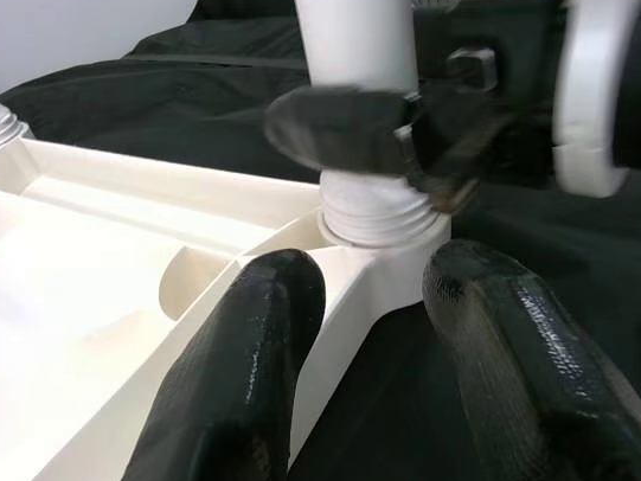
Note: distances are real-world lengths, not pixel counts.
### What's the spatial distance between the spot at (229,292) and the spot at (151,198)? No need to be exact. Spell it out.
twenty-three centimetres

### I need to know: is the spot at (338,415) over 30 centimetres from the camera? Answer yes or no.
no

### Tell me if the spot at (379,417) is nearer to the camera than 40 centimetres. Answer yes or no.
yes

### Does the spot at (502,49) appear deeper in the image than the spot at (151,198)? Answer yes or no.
no

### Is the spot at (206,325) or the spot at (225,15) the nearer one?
the spot at (206,325)

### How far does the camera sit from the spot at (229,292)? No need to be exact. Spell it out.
eight centimetres

